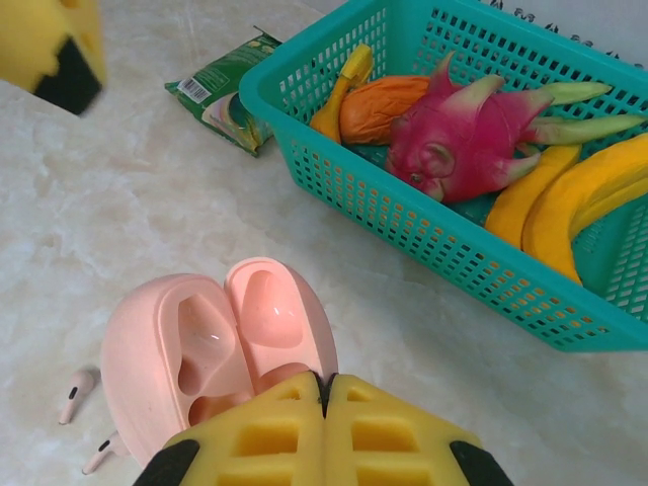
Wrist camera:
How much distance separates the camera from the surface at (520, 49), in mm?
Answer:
379 mm
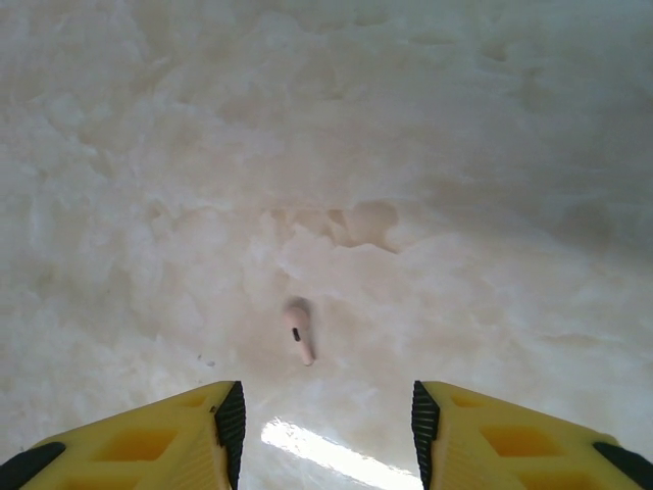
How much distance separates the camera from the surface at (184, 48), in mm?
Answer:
275 mm
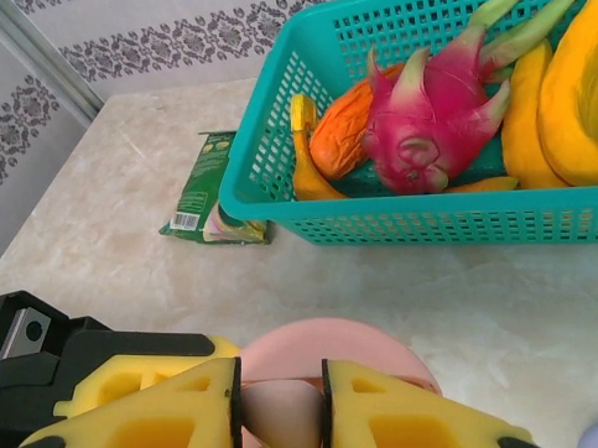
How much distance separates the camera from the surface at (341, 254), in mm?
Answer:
440 mm
